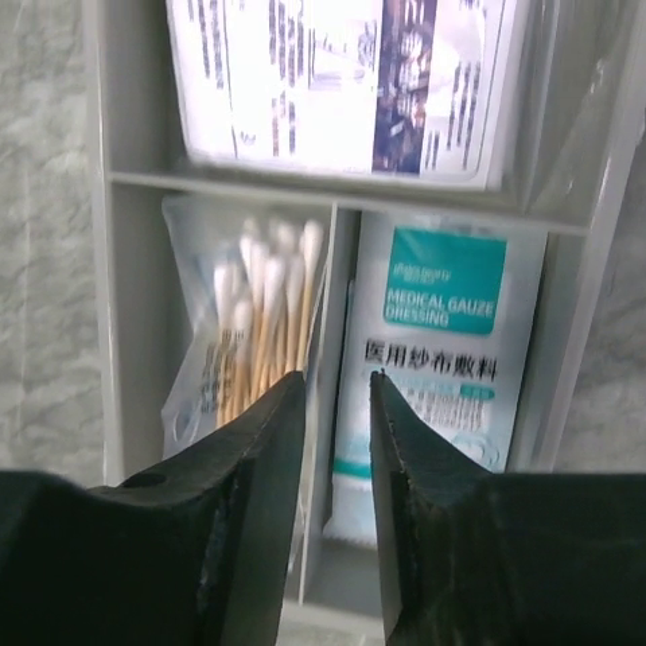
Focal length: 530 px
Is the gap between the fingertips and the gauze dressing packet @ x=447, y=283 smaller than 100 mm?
Yes

